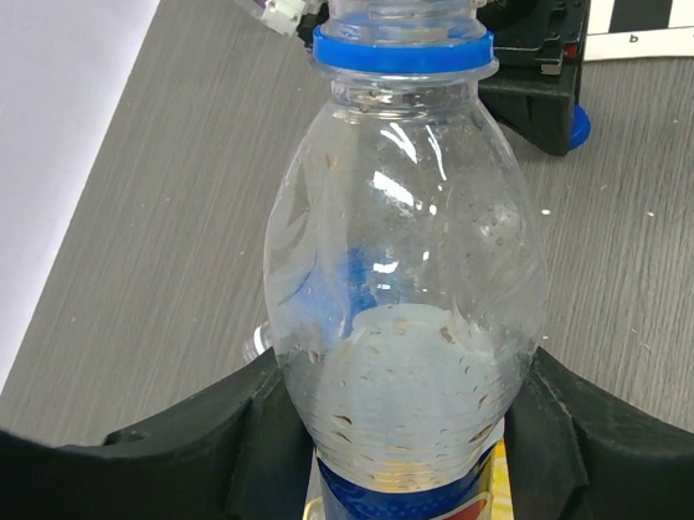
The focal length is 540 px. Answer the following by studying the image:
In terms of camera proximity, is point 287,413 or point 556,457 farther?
point 287,413

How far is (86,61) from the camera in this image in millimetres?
637

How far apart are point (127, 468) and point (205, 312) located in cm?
42.7

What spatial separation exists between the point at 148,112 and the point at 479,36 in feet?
1.923

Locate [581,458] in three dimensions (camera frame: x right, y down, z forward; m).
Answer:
(0.032, 0.027, 0.069)

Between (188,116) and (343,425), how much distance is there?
527 mm

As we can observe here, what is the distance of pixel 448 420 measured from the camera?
0.307 ft

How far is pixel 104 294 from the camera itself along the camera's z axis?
1.805ft

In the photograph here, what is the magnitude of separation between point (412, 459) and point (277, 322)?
3.6 cm

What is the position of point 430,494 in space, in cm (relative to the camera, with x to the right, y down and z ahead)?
(1.7, 4.6, 10.4)

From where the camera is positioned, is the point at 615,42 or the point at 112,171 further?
the point at 112,171

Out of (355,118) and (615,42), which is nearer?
(355,118)

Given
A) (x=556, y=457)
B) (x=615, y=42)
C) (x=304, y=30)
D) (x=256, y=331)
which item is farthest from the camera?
(x=256, y=331)

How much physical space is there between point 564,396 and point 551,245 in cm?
25.3

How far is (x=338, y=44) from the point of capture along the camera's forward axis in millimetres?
83

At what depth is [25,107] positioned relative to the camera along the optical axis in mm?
599

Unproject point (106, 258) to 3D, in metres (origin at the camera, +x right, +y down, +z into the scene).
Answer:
(-0.237, -0.001, 0.567)

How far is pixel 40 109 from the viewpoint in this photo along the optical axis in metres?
0.609

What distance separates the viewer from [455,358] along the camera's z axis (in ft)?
0.291

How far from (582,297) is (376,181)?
257mm

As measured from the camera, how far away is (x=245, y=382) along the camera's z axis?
4.04 inches

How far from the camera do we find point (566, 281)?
309 millimetres

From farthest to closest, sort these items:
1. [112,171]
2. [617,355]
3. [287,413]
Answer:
[112,171] > [617,355] > [287,413]
